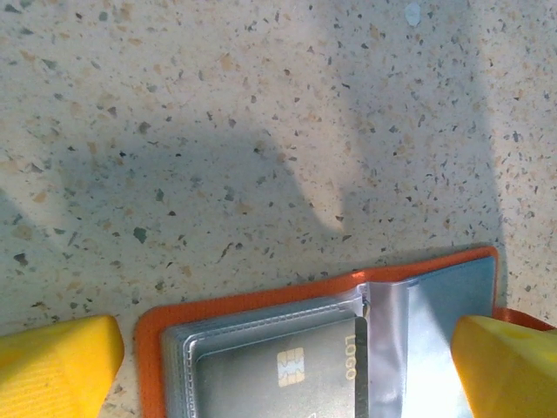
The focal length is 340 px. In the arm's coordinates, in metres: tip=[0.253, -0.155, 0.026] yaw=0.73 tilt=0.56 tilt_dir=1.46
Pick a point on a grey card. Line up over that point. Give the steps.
Grey card: pixel (278, 370)
Where the gripper would land: (273, 322)
Offset right in the image ≈ 0.001 m
Offset up in the image ≈ -0.014 m
Image right, in the arm's axes = (cos(yaw), sin(yaw)) = (cos(0.73), sin(0.73)) = (0.745, 0.667)
Image up, in the arm's axes = (-sin(yaw), cos(yaw)) = (-0.667, 0.745)
Move = offset right * image right + offset up * image up = 0.001 * (0.745, 0.667) + (-0.014) * (-0.667, 0.745) = (0.010, -0.010) m
New position = tip + move = (0.253, -0.155) + (0.010, -0.010) = (0.263, -0.165) m
Length of the move = sqrt(0.010^2 + (-0.010)^2) = 0.014 m
Already lined up (within 0.02 m)? 0.014 < 0.02, so yes
